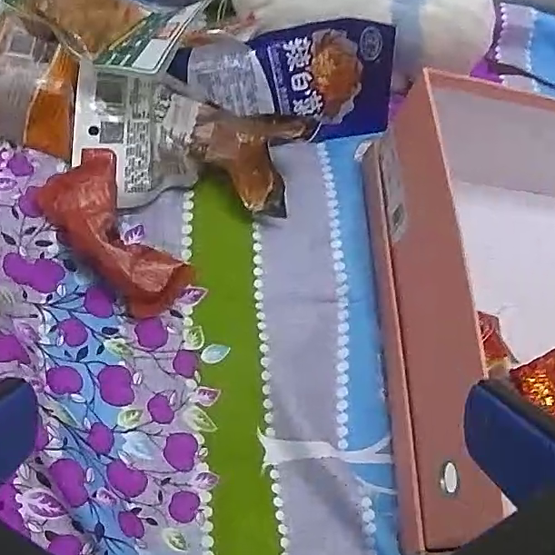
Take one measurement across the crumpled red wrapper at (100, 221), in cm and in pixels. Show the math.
Real span ~ 12.2 cm
Edge pixels: (64, 171), (166, 310)
Apparent span = sqrt((166 - 64)**2 + (310 - 171)**2) = 172 px
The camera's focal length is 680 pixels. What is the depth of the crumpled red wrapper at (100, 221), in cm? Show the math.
Distance from the camera = focal length * real span / apparent span = 680 * 12.2 / 172 = 48.2 cm
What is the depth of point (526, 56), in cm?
66.9
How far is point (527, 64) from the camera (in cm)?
67.0
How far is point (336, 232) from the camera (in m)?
0.509
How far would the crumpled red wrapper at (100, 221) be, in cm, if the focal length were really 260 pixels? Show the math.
Distance from the camera = focal length * real span / apparent span = 260 * 12.2 / 172 = 18.4 cm
